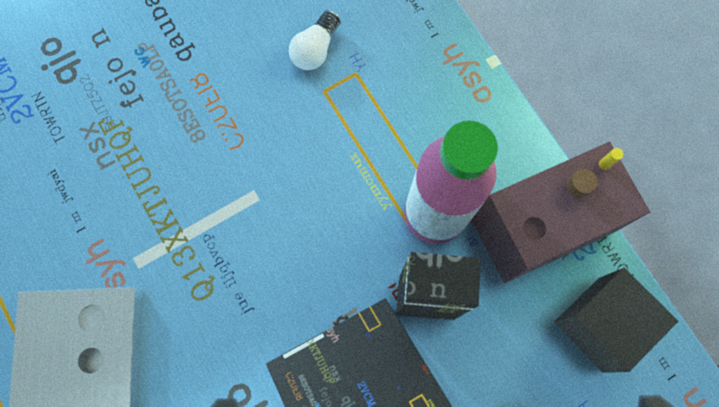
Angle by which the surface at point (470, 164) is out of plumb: 90 deg
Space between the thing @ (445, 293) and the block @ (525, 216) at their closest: 0.03 meters
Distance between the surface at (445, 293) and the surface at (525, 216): 0.09 meters
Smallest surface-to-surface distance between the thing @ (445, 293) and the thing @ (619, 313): 0.07 meters
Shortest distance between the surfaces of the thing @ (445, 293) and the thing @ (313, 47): 0.17 meters
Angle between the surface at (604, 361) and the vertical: 0 deg
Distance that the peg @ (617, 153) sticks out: 0.02 meters
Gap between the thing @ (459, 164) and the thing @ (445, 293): 0.03 meters
